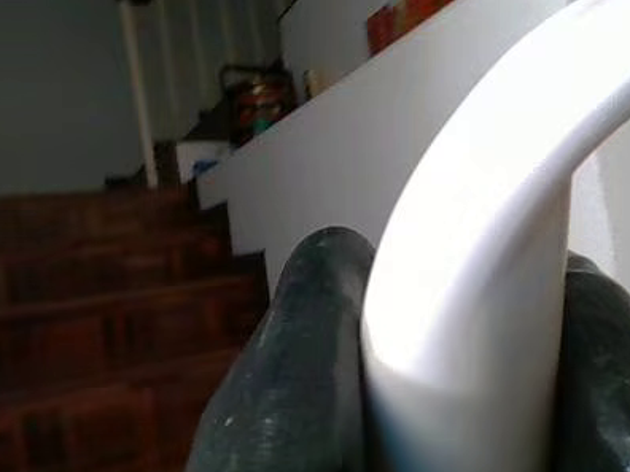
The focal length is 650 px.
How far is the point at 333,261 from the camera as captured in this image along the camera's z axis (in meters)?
0.078

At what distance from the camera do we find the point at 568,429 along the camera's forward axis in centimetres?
6.1

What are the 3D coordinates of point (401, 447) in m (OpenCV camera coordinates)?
(0.009, 0.021, 0.063)

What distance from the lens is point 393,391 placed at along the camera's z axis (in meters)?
0.062

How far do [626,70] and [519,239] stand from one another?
17mm

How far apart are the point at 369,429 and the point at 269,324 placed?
1.5 centimetres

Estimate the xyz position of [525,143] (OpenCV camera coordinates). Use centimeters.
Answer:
(1.9, -0.8, 5.7)

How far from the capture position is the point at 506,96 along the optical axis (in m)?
0.060

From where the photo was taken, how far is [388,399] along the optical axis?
0.063m

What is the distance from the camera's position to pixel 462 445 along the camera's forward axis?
6.1 cm

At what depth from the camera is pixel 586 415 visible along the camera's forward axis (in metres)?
0.059

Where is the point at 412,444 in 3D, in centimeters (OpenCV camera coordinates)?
(1.0, 2.0, 6.2)

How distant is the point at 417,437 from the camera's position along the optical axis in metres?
0.062

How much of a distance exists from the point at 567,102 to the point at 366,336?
1.16 inches

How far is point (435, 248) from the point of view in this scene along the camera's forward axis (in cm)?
6.0
